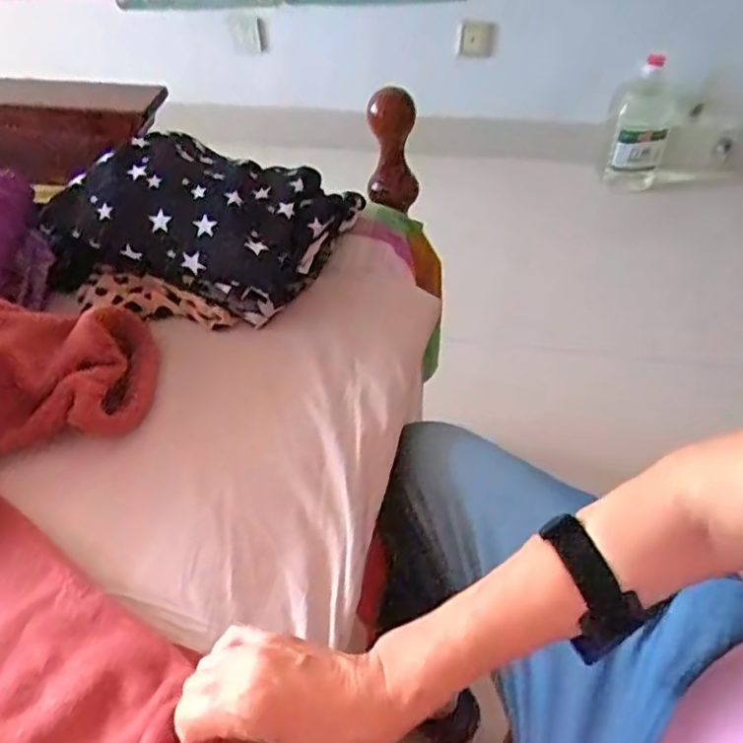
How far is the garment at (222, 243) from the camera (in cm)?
67.3
